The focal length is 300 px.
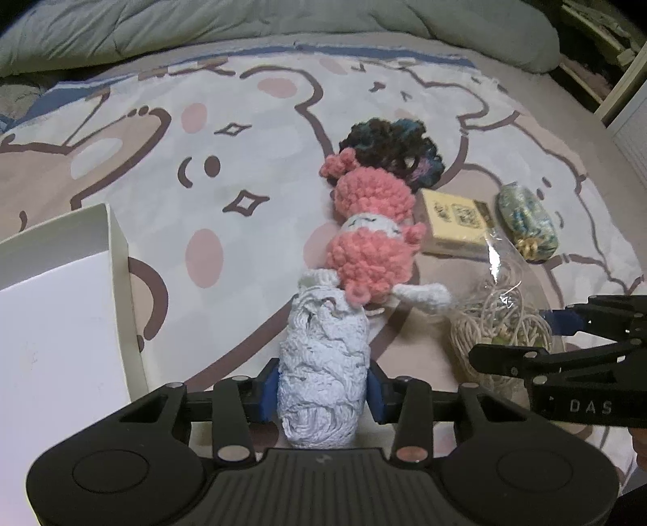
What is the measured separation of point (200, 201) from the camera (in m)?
0.218

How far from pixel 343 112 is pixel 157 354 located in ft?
0.988

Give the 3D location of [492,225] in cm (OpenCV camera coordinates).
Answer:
(14.9, -6.2, 23.1)

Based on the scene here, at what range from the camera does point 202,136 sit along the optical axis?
0.244m

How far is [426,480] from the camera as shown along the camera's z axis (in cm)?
5.1

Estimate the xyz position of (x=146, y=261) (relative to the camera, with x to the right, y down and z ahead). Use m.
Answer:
(-0.130, -0.025, 0.195)

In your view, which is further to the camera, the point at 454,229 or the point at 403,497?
the point at 454,229

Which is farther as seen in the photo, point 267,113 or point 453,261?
point 267,113

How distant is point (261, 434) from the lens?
0.161 meters

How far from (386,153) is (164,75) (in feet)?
0.964

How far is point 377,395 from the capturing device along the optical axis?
110mm

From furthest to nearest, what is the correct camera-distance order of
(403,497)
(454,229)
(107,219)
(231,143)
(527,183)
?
(527,183)
(231,143)
(454,229)
(107,219)
(403,497)

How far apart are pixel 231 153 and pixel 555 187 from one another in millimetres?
430

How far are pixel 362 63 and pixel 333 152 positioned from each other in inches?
9.05

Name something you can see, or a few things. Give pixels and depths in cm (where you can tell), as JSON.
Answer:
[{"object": "white box", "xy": [61, 324]}, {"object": "bed", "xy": [251, 121], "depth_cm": 26.0}, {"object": "crochet doll", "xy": [324, 364], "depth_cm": 12.4}]

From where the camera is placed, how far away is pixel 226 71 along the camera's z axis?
0.282 metres

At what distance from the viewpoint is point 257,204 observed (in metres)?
0.223

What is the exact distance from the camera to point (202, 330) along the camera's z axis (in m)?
0.181
